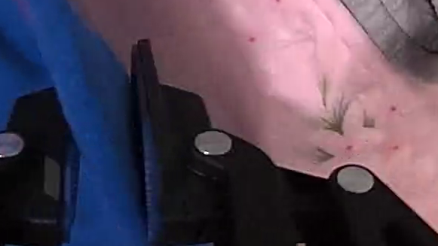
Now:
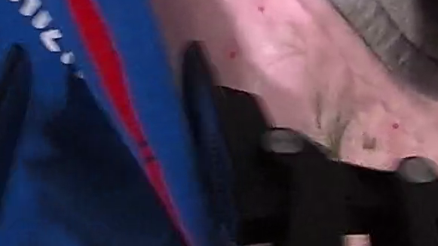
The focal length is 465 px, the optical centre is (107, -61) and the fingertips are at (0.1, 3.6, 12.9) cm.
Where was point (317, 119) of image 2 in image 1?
[323, 98]
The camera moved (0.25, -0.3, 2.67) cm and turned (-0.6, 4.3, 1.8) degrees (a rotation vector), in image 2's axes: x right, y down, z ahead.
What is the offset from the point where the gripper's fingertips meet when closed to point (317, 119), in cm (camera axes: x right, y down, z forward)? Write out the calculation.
Match in image 1: (323, 98)
Lens distortion: too large to triangulate
Estimated depth ≈ 12.7 cm
Right of the camera ≈ 6.5 cm
Down from the camera ≈ 5.6 cm
From the fingertips = (right, down, depth) - fingertips = (6.5, 5.6, 12.7) - (0.1, 3.6, 12.9) = (6.4, 2.0, -0.2) cm
Would closing now pinch that exact spot? no
